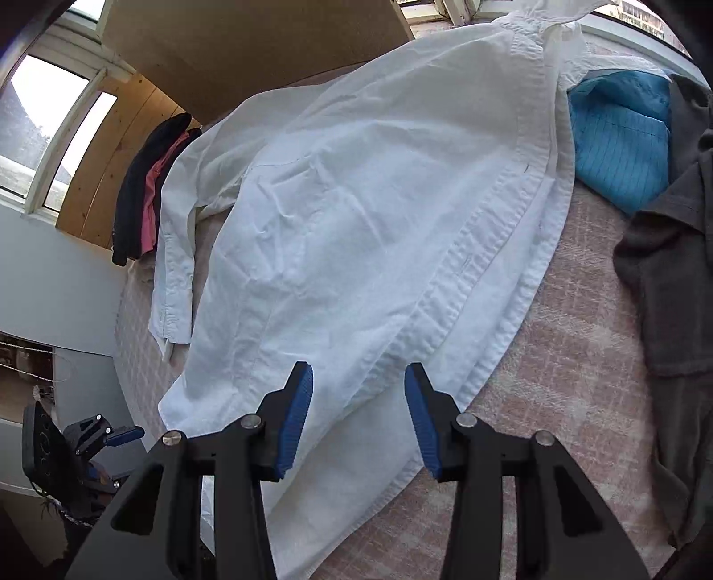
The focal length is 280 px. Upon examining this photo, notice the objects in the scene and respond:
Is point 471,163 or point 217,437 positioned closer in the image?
point 217,437

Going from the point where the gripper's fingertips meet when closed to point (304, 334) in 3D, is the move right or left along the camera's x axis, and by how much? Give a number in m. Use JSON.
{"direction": "left", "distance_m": 0.032}

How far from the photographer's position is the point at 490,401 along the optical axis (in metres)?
0.12

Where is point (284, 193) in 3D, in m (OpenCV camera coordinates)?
(-0.046, -0.066, 0.160)

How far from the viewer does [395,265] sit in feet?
0.49

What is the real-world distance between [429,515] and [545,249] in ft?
0.55

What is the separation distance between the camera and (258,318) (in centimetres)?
16.5

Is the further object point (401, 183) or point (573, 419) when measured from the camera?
point (401, 183)

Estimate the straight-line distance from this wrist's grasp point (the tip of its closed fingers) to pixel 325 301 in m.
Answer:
0.05

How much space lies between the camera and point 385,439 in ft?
0.46

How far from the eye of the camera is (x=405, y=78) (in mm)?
151

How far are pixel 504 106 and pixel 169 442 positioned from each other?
24.8 cm

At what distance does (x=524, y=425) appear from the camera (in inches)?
4.34

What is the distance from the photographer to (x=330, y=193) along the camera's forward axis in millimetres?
161

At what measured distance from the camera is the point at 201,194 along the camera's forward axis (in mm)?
264

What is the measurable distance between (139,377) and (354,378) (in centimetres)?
47.7

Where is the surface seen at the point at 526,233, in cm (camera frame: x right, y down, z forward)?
(9.4, -3.6, 12.9)

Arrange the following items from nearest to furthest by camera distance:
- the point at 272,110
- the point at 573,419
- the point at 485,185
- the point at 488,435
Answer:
the point at 488,435
the point at 573,419
the point at 485,185
the point at 272,110

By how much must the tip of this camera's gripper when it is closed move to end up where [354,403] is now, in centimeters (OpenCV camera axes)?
(-0.3, 1.8, 0.7)

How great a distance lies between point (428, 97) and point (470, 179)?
0.07 metres

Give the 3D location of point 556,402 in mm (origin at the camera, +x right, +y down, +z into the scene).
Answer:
(101, 53, 104)

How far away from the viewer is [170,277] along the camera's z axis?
267 mm

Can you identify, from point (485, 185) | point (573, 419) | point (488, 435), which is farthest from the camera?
point (485, 185)

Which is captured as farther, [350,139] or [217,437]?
[350,139]

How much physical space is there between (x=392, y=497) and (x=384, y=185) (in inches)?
7.45

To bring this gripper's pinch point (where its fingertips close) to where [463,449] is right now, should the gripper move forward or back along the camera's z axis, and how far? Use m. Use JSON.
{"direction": "back", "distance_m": 0.062}

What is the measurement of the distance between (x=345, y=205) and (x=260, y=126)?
7.00 inches
